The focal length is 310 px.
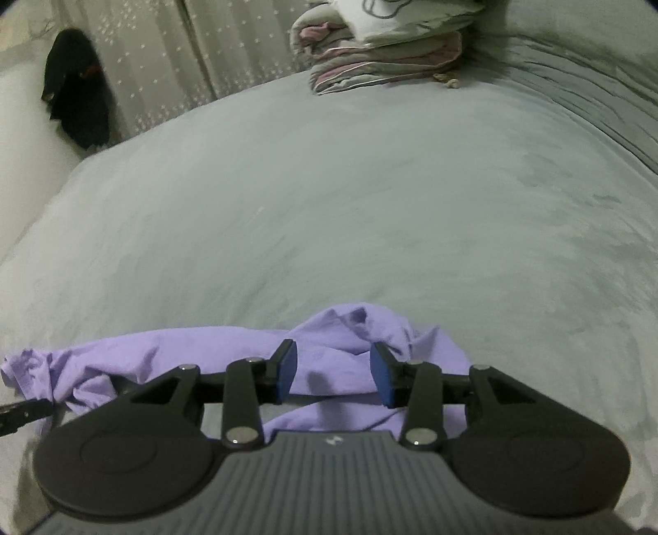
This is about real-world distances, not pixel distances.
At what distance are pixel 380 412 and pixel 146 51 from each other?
2.629 m

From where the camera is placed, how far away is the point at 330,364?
0.165m

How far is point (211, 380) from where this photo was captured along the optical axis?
92mm

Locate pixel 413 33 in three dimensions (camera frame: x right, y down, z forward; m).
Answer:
(0.197, -0.576, 0.553)

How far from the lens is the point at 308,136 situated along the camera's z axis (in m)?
0.500

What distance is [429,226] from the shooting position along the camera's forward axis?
0.268 m

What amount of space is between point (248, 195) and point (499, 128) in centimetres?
38.7

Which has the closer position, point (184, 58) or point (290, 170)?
point (290, 170)

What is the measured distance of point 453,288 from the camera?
8.47 inches

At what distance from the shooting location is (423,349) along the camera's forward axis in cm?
15.7

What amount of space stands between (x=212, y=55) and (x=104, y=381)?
2365mm

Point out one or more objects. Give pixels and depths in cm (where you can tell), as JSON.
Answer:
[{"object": "bedding", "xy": [382, 49], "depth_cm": 64.9}, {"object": "dark garment", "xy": [78, 103]}]

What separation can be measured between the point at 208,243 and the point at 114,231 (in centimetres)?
27.4

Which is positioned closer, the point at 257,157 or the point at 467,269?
the point at 467,269

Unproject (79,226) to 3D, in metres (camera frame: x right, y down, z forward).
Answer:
(-0.603, -0.109, 0.542)

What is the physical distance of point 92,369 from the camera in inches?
7.34

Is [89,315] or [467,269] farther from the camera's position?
[89,315]

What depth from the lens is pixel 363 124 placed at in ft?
1.605
